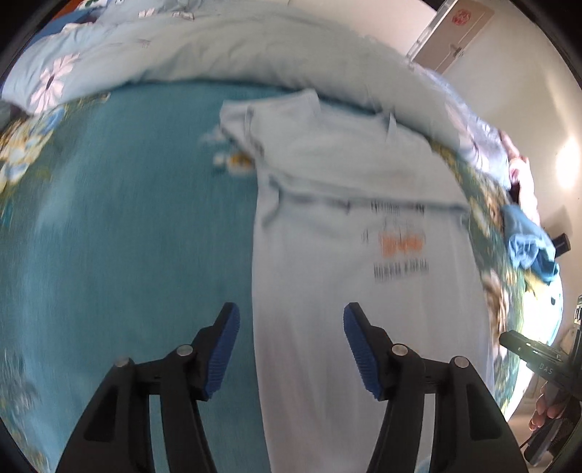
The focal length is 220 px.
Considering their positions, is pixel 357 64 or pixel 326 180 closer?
pixel 326 180

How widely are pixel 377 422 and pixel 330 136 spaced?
317 mm

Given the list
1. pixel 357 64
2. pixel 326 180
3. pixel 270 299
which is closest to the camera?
pixel 270 299

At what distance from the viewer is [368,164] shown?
25.5 centimetres

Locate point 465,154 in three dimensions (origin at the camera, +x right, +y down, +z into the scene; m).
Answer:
(0.460, -0.244, 0.414)

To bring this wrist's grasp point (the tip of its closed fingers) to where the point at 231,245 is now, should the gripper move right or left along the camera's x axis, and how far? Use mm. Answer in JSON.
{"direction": "left", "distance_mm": 45}

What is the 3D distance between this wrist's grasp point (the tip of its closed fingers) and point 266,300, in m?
0.031

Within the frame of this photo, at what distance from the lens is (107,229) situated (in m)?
0.146

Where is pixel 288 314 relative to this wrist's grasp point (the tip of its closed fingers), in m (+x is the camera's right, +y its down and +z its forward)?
(-0.001, 0.014, 0.026)

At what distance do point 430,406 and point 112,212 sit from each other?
0.360 m

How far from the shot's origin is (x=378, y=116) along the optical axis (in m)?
0.316

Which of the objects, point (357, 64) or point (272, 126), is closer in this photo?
point (272, 126)

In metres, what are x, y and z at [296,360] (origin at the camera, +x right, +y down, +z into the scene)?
(0.004, 0.079, 0.143)

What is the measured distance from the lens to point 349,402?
138 mm

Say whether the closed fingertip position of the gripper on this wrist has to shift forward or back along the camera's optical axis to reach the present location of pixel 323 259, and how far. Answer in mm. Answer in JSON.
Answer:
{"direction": "forward", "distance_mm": 49}

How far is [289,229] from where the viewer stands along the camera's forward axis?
18.3 centimetres

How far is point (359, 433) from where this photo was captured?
0.419ft

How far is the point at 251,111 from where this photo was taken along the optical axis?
0.760ft

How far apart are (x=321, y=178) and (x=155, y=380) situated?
213 millimetres

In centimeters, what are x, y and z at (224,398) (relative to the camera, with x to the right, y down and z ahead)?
(-4.4, 10.1, 12.1)

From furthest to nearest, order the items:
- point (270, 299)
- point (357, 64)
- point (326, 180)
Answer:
point (357, 64) > point (326, 180) > point (270, 299)

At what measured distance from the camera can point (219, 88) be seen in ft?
0.800

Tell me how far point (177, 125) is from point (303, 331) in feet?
0.808

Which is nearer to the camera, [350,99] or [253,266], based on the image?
[253,266]

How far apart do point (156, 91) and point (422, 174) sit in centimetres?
41.2

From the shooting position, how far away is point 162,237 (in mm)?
157

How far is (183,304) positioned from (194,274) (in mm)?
24
